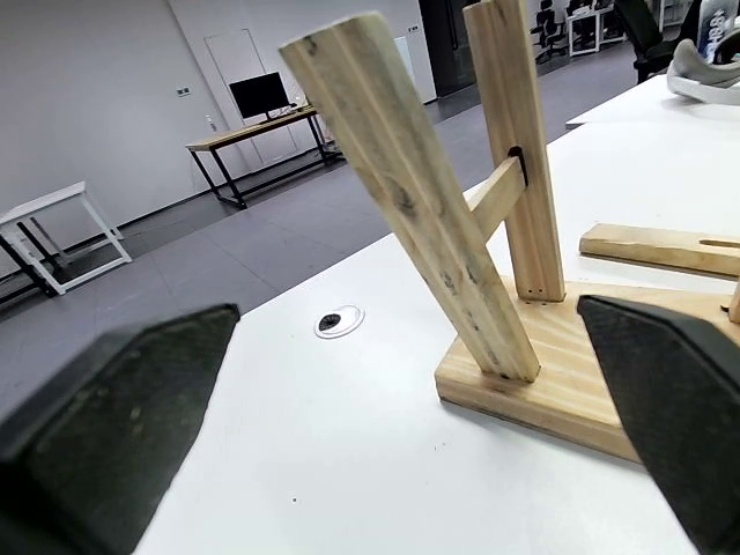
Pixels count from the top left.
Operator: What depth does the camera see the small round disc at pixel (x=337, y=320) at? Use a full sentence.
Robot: The distance from the camera to the small round disc at pixel (x=337, y=320) is 40.1 centimeters.
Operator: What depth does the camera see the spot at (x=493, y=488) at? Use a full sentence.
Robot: The distance from the camera to the spot at (x=493, y=488) is 20.7 centimeters.
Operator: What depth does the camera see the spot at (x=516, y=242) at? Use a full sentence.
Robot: The distance from the camera to the spot at (x=516, y=242) is 27.2 centimeters.
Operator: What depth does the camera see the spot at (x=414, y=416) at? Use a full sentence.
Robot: The distance from the camera to the spot at (x=414, y=416) is 26.5 centimeters.
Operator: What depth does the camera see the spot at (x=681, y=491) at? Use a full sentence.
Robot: The distance from the camera to the spot at (x=681, y=491) is 6.3 centimeters.
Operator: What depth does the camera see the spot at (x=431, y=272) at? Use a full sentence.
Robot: The distance from the camera to the spot at (x=431, y=272) is 19.3 centimeters.
